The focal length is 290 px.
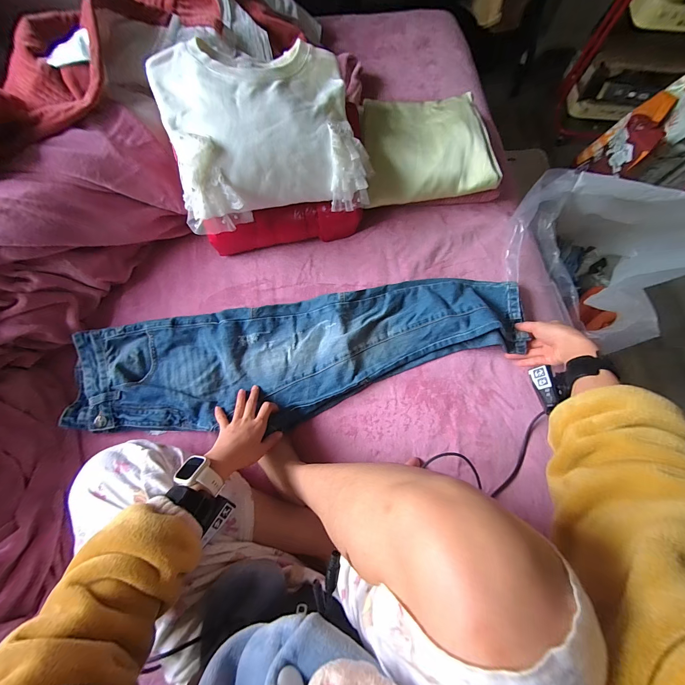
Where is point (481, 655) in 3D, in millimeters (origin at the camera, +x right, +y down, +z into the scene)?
(68, 153, 144)

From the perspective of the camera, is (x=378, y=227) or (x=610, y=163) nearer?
(x=378, y=227)

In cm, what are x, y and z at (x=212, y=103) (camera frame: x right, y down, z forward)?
(-20.7, -38.1, 46.9)

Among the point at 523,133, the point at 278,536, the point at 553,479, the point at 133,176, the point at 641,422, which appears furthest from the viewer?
the point at 523,133

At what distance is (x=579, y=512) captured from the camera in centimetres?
27.7

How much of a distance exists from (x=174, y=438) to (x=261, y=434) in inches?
7.80

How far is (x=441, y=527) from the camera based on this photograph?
0.594ft

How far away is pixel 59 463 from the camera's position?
524mm

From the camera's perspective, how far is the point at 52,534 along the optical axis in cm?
47.7

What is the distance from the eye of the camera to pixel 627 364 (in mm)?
1078

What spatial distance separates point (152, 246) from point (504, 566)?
76.3 cm

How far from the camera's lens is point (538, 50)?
4.229 feet

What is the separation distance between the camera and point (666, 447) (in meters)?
0.273

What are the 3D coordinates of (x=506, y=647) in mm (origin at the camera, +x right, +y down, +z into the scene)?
(79, 147, 142)

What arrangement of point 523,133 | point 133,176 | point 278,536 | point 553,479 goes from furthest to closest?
point 523,133
point 133,176
point 278,536
point 553,479

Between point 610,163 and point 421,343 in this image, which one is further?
point 610,163

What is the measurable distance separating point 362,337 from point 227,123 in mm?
419

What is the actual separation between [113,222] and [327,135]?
419mm

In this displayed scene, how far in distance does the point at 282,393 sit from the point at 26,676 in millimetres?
400

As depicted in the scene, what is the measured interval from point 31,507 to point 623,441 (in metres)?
0.825

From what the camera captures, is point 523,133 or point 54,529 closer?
point 54,529

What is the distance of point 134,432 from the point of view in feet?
1.823

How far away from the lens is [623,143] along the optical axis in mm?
983
